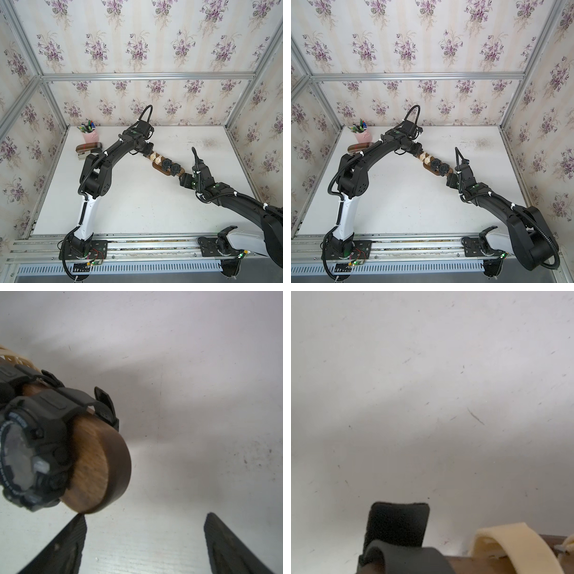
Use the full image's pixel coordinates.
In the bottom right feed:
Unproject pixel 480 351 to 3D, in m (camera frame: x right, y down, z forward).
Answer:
(0.025, -0.041, 0.194)

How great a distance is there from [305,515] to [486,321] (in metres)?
0.136

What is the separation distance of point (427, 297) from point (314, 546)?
0.136 metres

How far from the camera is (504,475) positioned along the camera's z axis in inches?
7.44

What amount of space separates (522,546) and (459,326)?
121 mm

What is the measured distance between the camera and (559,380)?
0.200 m

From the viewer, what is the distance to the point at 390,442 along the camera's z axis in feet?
0.593

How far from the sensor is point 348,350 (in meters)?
0.182

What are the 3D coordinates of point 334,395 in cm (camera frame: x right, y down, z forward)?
(-5.1, -1.7, 17.9)

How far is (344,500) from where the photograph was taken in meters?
0.174

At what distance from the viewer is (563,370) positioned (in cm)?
20.1

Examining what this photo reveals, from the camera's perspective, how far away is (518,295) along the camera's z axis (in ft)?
0.662

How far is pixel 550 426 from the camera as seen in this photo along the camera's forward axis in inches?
7.73

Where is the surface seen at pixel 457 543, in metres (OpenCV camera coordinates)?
(0.013, 0.056, 0.181)

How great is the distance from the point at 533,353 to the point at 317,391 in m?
0.119

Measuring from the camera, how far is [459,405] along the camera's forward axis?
0.189m

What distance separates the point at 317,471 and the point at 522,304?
140mm
